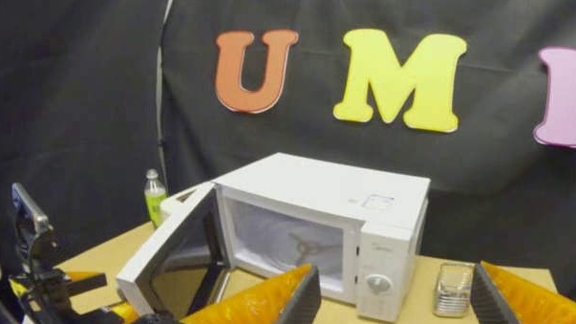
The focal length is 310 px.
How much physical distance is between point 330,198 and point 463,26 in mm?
664

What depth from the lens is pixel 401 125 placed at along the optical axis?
0.825 meters

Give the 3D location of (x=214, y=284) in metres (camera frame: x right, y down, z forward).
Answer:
(-0.172, 0.281, 0.591)

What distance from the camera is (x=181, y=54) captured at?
1.163 m

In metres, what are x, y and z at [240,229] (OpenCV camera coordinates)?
(-0.119, 0.176, 0.705)

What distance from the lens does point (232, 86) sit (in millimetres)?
1062

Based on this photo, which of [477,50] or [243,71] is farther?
[243,71]

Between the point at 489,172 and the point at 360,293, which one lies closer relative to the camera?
the point at 360,293

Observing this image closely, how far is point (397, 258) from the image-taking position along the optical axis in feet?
1.439

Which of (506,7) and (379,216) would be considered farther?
(506,7)

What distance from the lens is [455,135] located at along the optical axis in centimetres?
74.8

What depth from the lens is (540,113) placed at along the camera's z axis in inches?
23.65

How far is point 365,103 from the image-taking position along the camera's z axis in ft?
2.810

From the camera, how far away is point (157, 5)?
3.545 feet

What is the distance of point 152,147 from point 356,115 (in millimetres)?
869

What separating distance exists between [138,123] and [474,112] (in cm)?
119.7

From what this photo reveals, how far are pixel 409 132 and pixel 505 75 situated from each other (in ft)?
1.098
